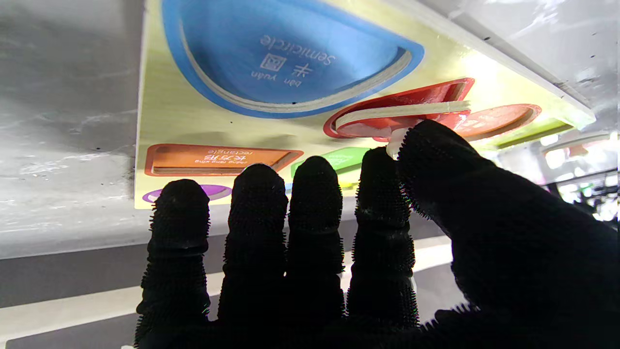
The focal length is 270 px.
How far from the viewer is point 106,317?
0.375 metres

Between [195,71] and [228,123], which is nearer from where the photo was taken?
[195,71]

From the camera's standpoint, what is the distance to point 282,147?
0.115m

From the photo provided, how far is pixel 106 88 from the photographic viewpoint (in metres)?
0.064

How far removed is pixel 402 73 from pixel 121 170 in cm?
11.9

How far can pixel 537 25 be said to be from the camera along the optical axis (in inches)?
2.70

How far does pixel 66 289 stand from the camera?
356 millimetres

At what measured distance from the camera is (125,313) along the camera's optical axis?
0.390 metres

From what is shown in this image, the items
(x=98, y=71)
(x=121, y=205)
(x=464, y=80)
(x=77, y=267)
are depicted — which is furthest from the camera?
(x=77, y=267)

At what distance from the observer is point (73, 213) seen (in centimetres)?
17.9

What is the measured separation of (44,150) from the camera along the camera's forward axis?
3.47 inches

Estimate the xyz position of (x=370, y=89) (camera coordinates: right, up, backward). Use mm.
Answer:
(19, 26, -78)

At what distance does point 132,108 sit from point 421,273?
3.284ft

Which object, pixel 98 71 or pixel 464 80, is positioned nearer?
pixel 98 71

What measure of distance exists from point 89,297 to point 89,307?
0.54 inches

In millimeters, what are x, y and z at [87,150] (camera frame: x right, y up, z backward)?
(-77, 10, -93)

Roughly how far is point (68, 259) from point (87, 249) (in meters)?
0.024

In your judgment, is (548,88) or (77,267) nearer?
(548,88)

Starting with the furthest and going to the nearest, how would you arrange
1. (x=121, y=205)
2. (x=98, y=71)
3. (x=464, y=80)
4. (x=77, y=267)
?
1. (x=77, y=267)
2. (x=121, y=205)
3. (x=464, y=80)
4. (x=98, y=71)

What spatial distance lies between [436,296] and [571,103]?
968 mm

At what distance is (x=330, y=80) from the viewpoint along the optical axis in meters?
0.070

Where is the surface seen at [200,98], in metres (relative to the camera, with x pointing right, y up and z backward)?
(-0.027, 0.020, -0.068)
